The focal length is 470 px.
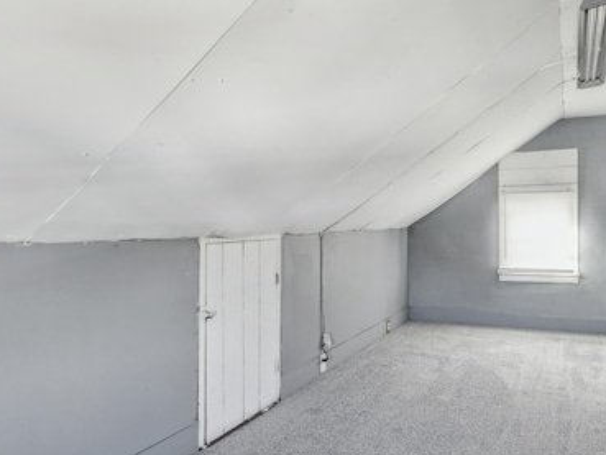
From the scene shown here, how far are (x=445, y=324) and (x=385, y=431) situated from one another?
10.4 feet

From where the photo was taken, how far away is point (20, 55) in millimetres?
1154

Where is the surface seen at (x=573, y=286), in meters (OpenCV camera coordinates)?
(3.11, 0.68, 4.98)

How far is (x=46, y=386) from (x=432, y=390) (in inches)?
99.9

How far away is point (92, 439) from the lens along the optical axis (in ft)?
7.10

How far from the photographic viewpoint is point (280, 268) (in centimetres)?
347

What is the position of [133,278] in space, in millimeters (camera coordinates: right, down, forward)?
(-777, 246, 2375)

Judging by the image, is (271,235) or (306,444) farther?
(271,235)

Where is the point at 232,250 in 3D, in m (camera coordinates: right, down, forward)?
(-0.41, 0.15, 2.99)

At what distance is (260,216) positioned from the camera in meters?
2.87

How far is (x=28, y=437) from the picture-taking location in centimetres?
195

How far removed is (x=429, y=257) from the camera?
5.87m

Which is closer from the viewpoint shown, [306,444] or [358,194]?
[306,444]

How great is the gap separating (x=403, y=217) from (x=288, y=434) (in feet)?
9.48

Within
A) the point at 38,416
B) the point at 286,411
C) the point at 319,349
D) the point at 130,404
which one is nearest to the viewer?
the point at 38,416

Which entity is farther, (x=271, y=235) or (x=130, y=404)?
(x=271, y=235)

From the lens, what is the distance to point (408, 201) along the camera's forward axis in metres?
4.39

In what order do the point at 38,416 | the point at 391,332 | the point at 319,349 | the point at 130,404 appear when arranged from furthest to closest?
1. the point at 391,332
2. the point at 319,349
3. the point at 130,404
4. the point at 38,416

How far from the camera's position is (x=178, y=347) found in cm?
259

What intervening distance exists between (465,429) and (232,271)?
173 centimetres

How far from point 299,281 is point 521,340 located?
106 inches

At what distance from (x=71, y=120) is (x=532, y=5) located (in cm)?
198

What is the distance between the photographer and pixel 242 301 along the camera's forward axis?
3058 millimetres
